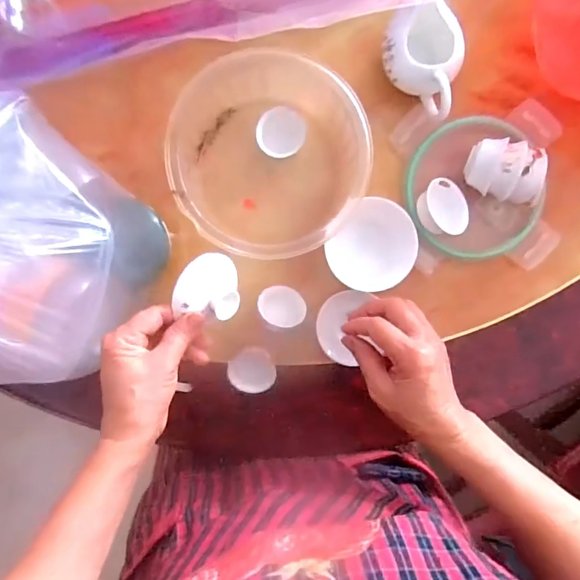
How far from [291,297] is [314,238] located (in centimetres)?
7.6

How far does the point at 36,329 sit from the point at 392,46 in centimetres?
38.1

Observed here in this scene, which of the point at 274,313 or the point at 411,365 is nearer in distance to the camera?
the point at 411,365

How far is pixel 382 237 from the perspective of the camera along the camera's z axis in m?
0.42

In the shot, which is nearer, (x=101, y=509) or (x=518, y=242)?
(x=101, y=509)

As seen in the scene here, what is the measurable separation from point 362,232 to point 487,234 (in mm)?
136

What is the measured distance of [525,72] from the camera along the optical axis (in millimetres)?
438

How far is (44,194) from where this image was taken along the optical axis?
0.33m

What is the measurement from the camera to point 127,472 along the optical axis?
321mm

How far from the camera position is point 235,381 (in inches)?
17.38

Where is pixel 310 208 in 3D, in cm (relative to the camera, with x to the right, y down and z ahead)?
(2.1, -8.3, 45.7)

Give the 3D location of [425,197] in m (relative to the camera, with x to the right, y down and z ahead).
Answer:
(0.127, -0.087, 0.423)

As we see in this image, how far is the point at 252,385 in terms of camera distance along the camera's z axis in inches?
17.47

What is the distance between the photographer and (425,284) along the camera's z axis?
0.45 metres

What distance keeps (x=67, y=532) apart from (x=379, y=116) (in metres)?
0.43

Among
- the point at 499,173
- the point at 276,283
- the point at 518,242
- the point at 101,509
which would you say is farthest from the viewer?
the point at 276,283

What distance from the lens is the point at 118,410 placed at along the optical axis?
327 mm

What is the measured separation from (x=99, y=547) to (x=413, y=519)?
0.21 metres

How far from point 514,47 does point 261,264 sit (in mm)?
338

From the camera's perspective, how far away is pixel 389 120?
0.43 m

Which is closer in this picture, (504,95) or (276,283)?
(504,95)

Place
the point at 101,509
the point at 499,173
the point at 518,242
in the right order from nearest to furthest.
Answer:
the point at 101,509
the point at 499,173
the point at 518,242

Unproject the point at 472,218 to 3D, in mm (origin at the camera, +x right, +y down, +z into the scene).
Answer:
(184, -72, 454)
